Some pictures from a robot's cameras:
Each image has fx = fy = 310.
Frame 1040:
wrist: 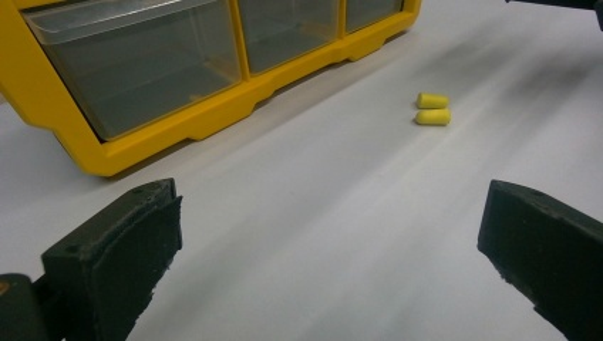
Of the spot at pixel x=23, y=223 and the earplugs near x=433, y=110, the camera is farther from the earplugs near x=433, y=110.
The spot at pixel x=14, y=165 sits 233 mm from the camera.
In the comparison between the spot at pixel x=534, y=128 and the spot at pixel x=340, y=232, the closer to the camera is the spot at pixel x=340, y=232.
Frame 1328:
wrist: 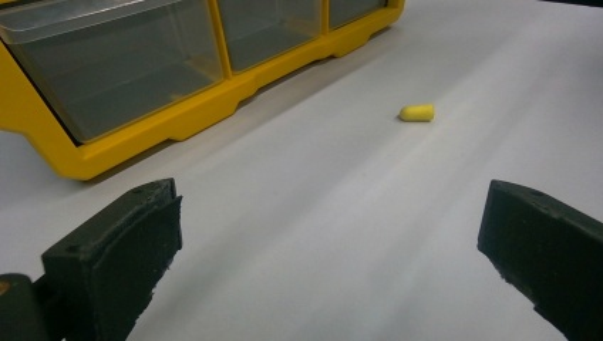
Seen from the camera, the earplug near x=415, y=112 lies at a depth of 239 mm.
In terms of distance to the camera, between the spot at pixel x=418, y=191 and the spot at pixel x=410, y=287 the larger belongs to the spot at pixel x=418, y=191.
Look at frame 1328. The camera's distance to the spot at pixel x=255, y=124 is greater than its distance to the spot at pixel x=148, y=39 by 60 mm.
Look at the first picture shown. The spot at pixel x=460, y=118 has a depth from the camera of 252 mm.
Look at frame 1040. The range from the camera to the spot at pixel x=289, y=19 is 261 mm.
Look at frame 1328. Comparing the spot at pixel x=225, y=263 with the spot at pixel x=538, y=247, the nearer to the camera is the spot at pixel x=538, y=247.
